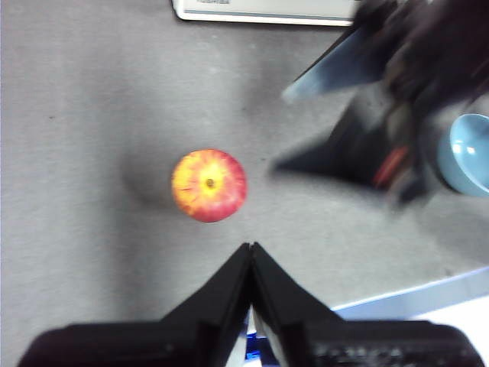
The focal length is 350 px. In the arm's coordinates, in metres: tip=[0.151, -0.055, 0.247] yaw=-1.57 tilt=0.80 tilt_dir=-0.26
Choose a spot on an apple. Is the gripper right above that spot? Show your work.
Apple: at (208, 179)
Where the gripper would land: (186, 311)
Error right in the image ≈ 0.004 m
Error up in the image ≈ 0.109 m
Image right, in the arm's axes = (cos(yaw), sin(yaw)) = (cos(-1.57), sin(-1.57)) = (0.001, -1.000)
Image up, in the arm's axes = (-sin(yaw), cos(yaw)) = (1.000, 0.001)
Move = error right · image right + error up · image up = 0.004 · (0.001, -1.000) + 0.109 · (1.000, 0.001) = (0.109, -0.004) m
New position = tip + move = (0.151, -0.055) + (0.109, -0.004) = (0.260, -0.059) m
Length of the move = √(0.109² + (-0.004)²) = 0.109 m
Lined up (within 0.02 m)? 0.109 ≥ 0.02, so no
